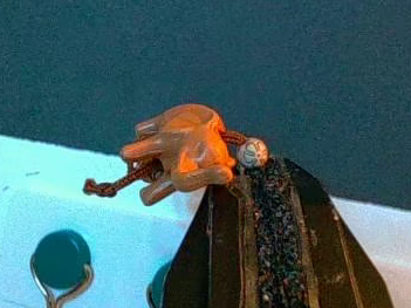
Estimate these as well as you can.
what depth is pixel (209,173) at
Pixel (209,173) sits about 95 millimeters away.
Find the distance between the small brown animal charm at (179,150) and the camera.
101 millimeters from the camera.
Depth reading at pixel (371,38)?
139 millimeters or so.
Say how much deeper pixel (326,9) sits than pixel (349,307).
Estimated 72 millimeters.
